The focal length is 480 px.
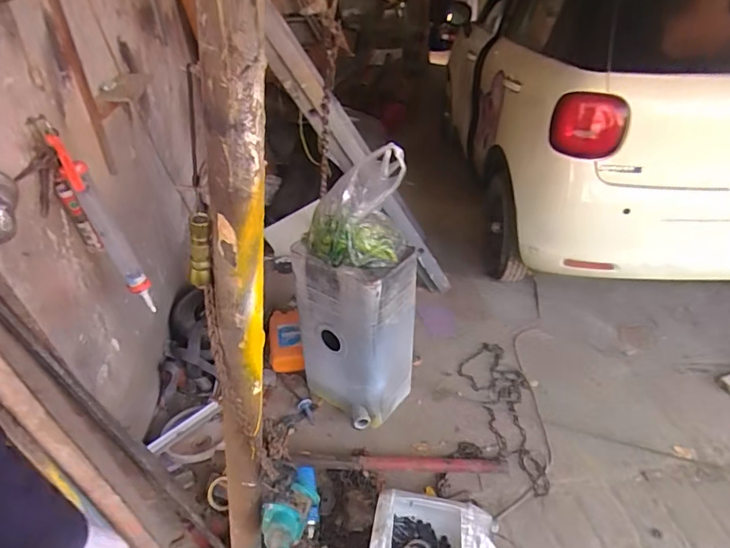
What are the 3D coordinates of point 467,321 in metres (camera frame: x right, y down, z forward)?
(0.467, 0.217, 2.196)

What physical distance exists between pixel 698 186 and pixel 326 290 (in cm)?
133.6

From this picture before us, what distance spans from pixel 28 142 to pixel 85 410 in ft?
2.288

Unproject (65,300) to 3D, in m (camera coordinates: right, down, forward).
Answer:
(-0.831, 0.075, 1.340)

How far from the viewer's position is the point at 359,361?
1.606 metres

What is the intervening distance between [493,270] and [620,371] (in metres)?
0.733

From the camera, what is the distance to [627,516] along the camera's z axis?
1.454 metres

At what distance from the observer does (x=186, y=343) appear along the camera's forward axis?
200.7 centimetres

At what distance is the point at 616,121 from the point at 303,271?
1208 mm

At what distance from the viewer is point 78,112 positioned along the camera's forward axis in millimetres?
1512

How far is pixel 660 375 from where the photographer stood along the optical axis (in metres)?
1.896

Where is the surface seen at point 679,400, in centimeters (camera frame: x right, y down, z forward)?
(116.3, 46.9, 179.1)

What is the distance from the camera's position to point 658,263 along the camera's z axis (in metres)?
1.845

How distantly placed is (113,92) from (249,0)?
142.7 centimetres

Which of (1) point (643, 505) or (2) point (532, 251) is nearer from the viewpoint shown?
(1) point (643, 505)

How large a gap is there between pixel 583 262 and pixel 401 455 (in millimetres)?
1037

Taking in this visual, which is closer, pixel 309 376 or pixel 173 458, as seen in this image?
pixel 173 458

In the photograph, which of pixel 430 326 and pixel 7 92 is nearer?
pixel 7 92

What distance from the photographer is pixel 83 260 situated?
1.401 m

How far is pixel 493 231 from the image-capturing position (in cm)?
252.5

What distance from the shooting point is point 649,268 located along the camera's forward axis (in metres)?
1.876

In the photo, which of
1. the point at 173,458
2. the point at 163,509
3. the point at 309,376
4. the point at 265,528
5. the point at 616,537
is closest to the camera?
the point at 265,528

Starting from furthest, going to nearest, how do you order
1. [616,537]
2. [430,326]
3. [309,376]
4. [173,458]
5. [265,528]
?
[430,326] → [309,376] → [173,458] → [616,537] → [265,528]
